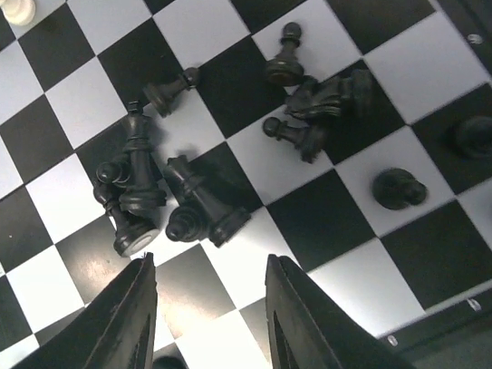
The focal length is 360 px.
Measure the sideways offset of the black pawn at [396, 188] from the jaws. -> Maybe 6.6 cm right.
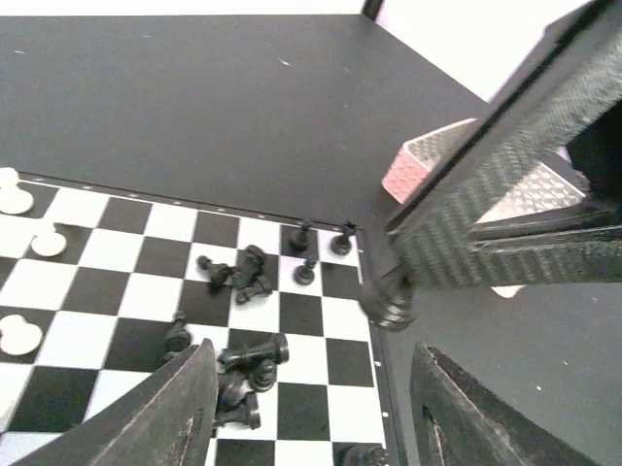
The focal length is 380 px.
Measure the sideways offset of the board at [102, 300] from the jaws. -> Maybe 12.7 cm left.
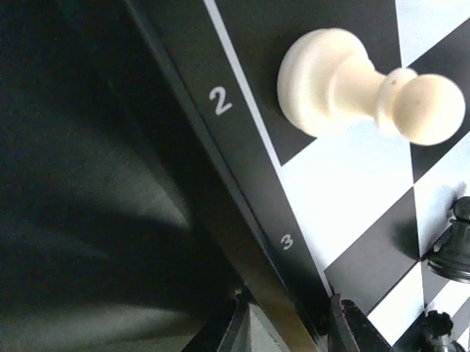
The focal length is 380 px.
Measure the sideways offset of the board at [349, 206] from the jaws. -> Maybe 1.2 cm right.
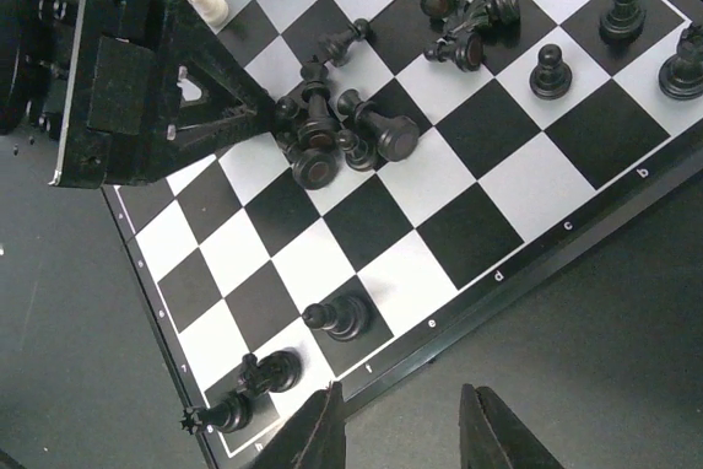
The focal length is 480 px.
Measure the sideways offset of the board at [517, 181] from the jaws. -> Maybe 4.5 cm right.
